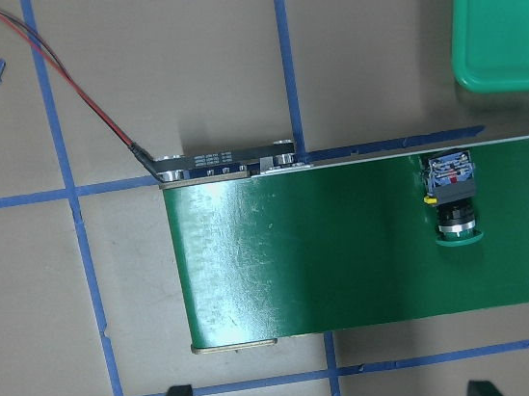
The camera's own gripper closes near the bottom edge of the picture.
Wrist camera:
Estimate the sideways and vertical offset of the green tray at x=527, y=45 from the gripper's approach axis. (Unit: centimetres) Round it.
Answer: 21 centimetres right, 21 centimetres up
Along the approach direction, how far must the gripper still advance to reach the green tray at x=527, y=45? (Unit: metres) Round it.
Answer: 0.30 metres
